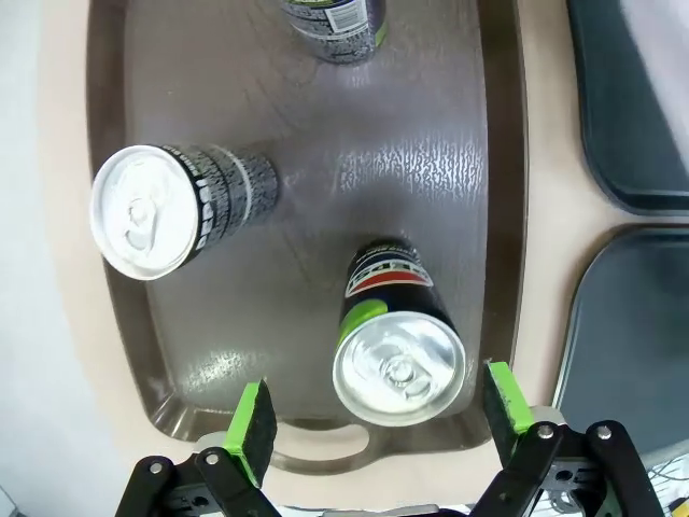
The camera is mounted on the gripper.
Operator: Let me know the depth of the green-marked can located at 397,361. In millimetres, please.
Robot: That's 146 millimetres.
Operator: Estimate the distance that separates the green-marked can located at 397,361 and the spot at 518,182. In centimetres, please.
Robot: Close to 14.0 centimetres.
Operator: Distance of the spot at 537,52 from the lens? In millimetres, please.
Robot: About 206 millimetres.
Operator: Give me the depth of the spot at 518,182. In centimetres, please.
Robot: It's roughly 21.5 centimetres from the lens.
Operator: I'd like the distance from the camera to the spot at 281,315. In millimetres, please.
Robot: Close to 273 millimetres.
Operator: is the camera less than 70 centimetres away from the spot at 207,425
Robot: Yes.
